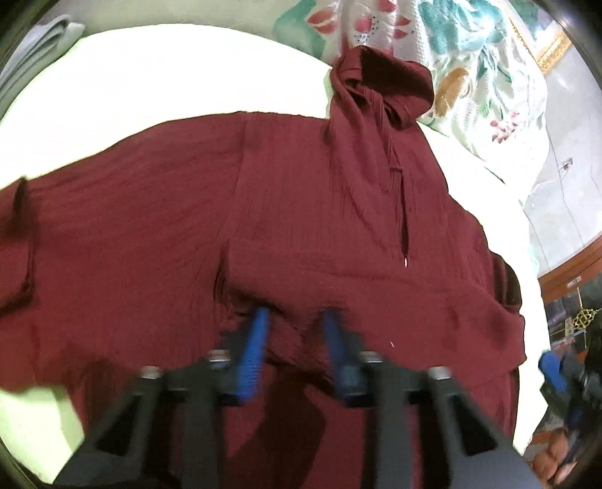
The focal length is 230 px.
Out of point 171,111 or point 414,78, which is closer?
point 171,111

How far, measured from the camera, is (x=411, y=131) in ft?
0.91

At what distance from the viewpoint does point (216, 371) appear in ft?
0.22

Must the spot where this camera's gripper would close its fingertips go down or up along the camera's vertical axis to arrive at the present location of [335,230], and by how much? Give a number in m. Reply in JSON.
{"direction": "up", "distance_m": 0.051}

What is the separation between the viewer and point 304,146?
180mm

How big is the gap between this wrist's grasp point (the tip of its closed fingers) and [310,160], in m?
0.12

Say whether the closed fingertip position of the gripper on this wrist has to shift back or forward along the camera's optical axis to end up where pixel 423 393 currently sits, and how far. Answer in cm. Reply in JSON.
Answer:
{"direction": "back", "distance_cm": 7.3}

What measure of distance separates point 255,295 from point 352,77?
10.65 inches

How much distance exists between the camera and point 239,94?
176mm

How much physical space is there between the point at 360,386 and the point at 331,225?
0.390 ft

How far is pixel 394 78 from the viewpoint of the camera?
23.5 cm

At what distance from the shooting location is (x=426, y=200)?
23.1cm

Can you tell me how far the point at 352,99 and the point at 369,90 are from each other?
5.2cm

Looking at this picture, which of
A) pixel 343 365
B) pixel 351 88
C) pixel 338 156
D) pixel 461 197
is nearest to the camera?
pixel 343 365

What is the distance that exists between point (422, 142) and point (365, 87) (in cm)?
11.7

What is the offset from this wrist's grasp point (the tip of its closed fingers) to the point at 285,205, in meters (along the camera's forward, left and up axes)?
(0.026, 0.007, 0.066)

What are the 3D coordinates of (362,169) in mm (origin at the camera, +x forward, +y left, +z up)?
(197, -60, 75)

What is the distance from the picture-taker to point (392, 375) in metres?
0.06

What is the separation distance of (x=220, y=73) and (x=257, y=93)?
0.05 m

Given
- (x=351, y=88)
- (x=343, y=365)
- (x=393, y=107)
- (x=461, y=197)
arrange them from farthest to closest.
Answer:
(x=461, y=197) → (x=393, y=107) → (x=351, y=88) → (x=343, y=365)

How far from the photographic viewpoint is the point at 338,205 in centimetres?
17.4

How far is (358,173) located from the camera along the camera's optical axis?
19.3 cm

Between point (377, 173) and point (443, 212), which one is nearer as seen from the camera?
point (377, 173)

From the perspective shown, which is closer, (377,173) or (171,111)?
(171,111)

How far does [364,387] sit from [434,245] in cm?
19.4

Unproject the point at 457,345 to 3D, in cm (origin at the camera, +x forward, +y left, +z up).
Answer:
(15.8, -14.3, -8.3)

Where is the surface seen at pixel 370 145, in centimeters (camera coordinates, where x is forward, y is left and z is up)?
(21.1, -7.5, 10.8)
